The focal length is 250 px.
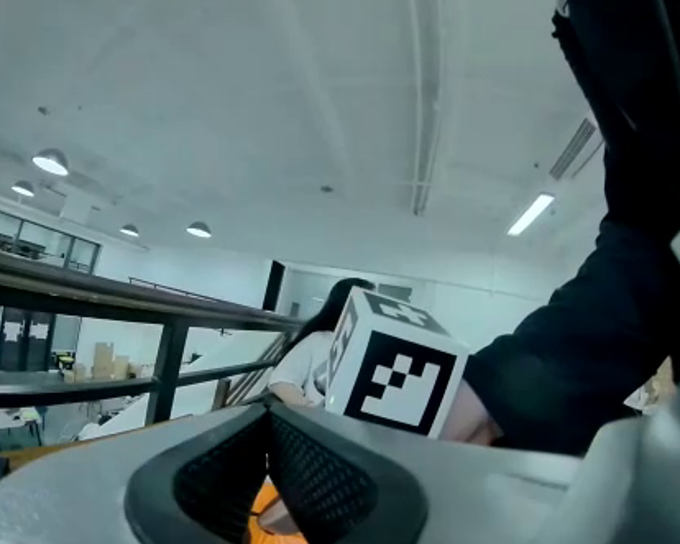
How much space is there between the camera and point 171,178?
4.691 m

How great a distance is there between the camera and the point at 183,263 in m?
6.182

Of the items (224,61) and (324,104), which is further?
(324,104)

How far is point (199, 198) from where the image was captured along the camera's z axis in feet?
18.309

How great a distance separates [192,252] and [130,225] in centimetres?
232.7

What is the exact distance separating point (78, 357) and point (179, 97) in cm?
793.8

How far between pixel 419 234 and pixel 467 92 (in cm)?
311.9

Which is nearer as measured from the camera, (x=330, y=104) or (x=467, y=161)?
(x=330, y=104)

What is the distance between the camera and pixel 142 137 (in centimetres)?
328.8

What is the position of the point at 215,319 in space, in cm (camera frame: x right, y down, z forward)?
(-37.4, 14.7, 68.4)

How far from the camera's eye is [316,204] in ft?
18.518

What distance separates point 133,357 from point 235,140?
766.8 centimetres

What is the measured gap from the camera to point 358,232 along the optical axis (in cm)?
551.6

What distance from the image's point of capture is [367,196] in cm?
519.5

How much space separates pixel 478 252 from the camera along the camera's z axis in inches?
200.52

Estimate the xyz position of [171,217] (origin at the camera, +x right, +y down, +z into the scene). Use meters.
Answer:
(-4.747, -1.672, 6.011)

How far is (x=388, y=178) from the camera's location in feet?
14.729

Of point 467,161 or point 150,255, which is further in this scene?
point 150,255

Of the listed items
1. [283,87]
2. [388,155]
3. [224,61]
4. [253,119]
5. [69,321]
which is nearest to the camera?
[224,61]

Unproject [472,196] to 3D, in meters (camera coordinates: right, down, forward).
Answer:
(2.371, -1.320, 4.346)

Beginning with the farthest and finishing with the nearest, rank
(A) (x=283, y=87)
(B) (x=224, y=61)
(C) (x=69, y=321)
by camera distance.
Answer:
(C) (x=69, y=321)
(A) (x=283, y=87)
(B) (x=224, y=61)

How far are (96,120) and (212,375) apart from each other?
509.0 cm

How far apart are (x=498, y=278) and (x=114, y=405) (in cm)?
929.7
